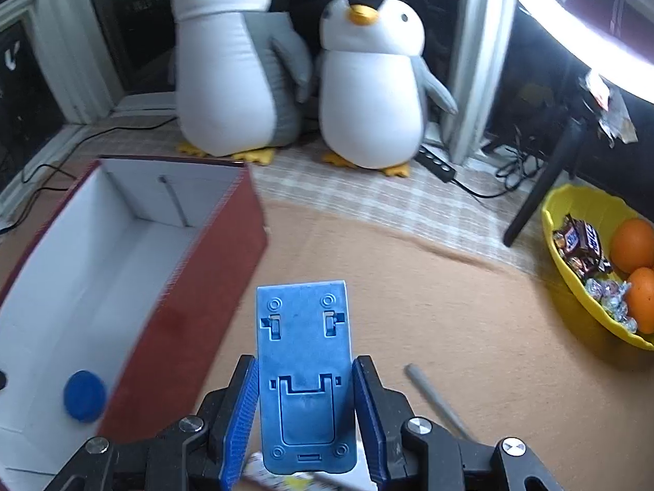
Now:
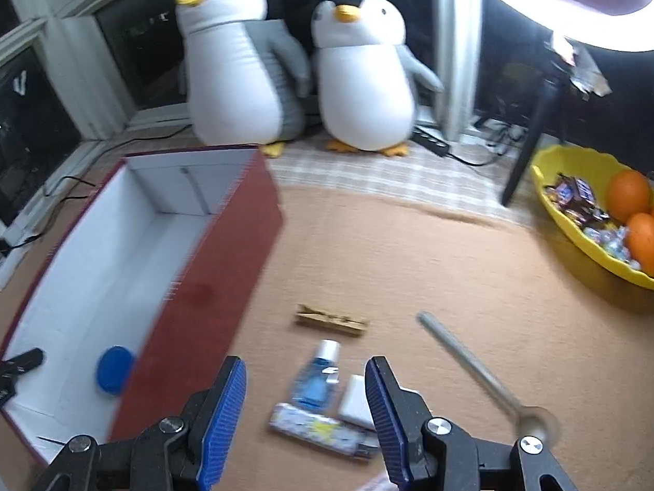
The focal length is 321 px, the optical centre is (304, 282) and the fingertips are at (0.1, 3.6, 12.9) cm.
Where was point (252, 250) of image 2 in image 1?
[232, 279]
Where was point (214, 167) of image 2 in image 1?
[194, 181]
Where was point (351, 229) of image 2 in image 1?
[338, 260]
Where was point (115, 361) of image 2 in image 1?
[82, 387]
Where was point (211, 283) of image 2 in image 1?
[188, 312]
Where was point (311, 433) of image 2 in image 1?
[285, 486]
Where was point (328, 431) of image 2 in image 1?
[301, 486]
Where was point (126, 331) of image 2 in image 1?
[94, 353]
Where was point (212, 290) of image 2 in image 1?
[189, 320]
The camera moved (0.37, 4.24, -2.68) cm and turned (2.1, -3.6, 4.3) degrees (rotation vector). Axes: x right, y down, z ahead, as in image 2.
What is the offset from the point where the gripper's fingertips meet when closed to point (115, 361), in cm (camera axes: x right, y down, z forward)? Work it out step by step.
Same point in image 1: (82, 387)
Lens distortion: too large to triangulate
Depth by eye ≈ 26.6 cm
Right of the camera ≈ -18.3 cm
Down from the camera ≈ 7.7 cm
Offset = (right, down, depth) - fingertips = (-18.3, 7.7, 26.6) - (0.1, 3.6, 12.9) = (-18.4, 4.1, 13.7) cm
Would closing now pinch that exact spot? no
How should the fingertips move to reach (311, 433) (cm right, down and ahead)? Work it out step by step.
Same point in image 1: (285, 486)
Lens distortion: too large to triangulate
Depth by eye ≈ 21.8 cm
Right of the camera ≈ 0.6 cm
Down from the camera ≈ 11.1 cm
Offset = (right, down, depth) - fingertips = (0.6, 11.1, 21.8) - (0.1, 3.6, 12.9) = (0.5, 7.5, 8.9) cm
Would closing now pinch that exact spot? no
